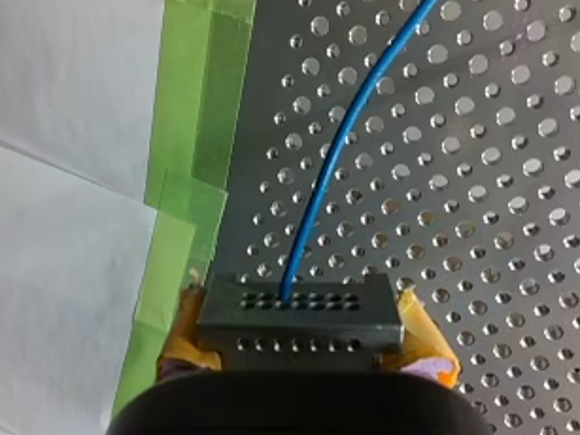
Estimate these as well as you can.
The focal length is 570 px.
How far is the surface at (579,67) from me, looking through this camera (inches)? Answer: The depth is 10.3 inches.
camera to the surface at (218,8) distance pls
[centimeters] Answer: That's 30.0 centimeters.
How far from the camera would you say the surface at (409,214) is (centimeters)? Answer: Roughly 30.4 centimeters.
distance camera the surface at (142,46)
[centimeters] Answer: About 31.8 centimeters.
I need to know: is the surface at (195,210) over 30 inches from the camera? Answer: no
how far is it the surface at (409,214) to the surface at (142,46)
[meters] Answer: It comes to 0.173 meters.
